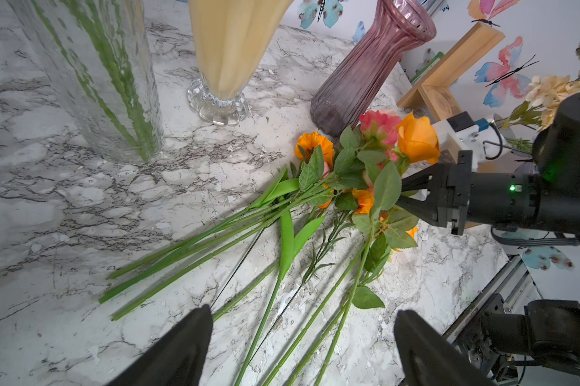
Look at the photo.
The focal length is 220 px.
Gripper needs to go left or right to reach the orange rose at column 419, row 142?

Right.

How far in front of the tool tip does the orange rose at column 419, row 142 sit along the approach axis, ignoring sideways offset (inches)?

8.1 inches.

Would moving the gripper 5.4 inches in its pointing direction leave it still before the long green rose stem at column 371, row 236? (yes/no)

Yes.

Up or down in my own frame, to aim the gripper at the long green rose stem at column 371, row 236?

Down.

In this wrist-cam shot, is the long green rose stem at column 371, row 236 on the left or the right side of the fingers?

Right.

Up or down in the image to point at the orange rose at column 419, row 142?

Up.

